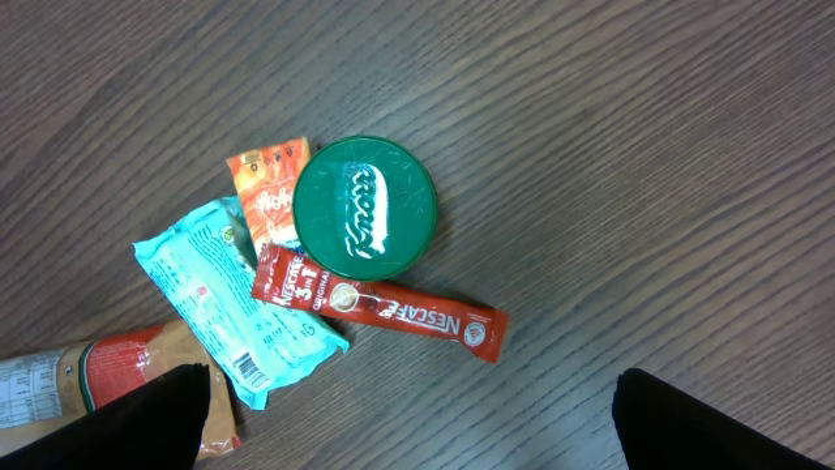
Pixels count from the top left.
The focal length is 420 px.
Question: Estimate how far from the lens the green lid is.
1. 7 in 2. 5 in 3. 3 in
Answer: 1.

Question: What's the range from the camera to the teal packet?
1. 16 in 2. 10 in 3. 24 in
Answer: 2.

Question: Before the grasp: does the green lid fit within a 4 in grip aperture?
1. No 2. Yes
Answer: 2.

